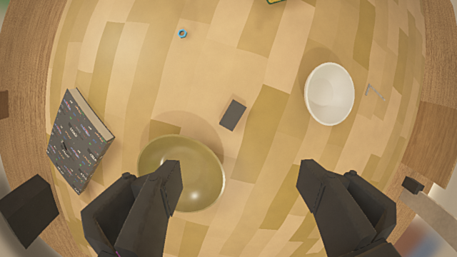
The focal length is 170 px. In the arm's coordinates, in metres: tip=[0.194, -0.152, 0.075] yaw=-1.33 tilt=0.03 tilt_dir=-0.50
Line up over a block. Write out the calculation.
Block: at (232, 115)
Going straight down, the gripper lands at: (231, 120)
Offset right in the image ≈ 0.002 m
Offset up in the image ≈ 0.009 m
Image right, in the arm's axes = (cos(yaw), sin(yaw)) = (cos(-1.33), sin(-1.33)) = (0.238, -0.971)
Image up, in the arm's axes = (-sin(yaw), cos(yaw)) = (0.971, 0.238)
Move = offset right · image right + offset up · image up = 0.002 · (0.238, -0.971) + 0.009 · (0.971, 0.238) = (0.009, 0.000) m
Target = tip + move = (0.194, -0.152) + (0.009, 0.000) = (0.203, -0.152) m
Length of the move = √(0.009² + 0.000²) = 0.009 m
Lined up to begin with (within 0.02 m)? 0.009 < 0.02, so yes
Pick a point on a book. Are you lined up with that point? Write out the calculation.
Book: at (78, 140)
Going straight down, the gripper lands at: (231, 120)
Offset right in the image ≈ -0.294 m
Offset up in the image ≈ -0.032 m
Image right, in the arm's axes = (cos(yaw), sin(yaw)) = (cos(-1.33), sin(-1.33)) = (0.238, -0.971)
Image up, in the arm's axes = (-sin(yaw), cos(yaw)) = (0.971, 0.238)
Move = offset right · image right + offset up · image up = -0.294 · (0.238, -0.971) + (-0.032) · (0.971, 0.238) = (-0.101, 0.278) m
Target = tip + move = (0.194, -0.152) + (-0.101, 0.278) = (0.093, 0.126) m
Length of the move = √((-0.101)² + 0.278²) = 0.296 m
Lined up (within 0.02 m)? 0.296 ≥ 0.02, so no
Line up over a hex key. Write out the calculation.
Hex key: at (368, 89)
Going straight down, the gripper lands at: (231, 120)
Offset right in the image ≈ 0.270 m
Offset up in the image ≈ 0.065 m
Image right, in the arm's axes = (cos(yaw), sin(yaw)) = (cos(-1.33), sin(-1.33)) = (0.238, -0.971)
Image up, in the arm's axes = (-sin(yaw), cos(yaw)) = (0.971, 0.238)
Move = offset right · image right + offset up · image up = 0.270 · (0.238, -0.971) + 0.065 · (0.971, 0.238) = (0.127, -0.247) m
Target = tip + move = (0.194, -0.152) + (0.127, -0.247) = (0.321, -0.399) m
Length of the move = √(0.127² + (-0.247)²) = 0.278 m
Lined up to begin with (within 0.02 m)? 0.278 ≥ 0.02, so no
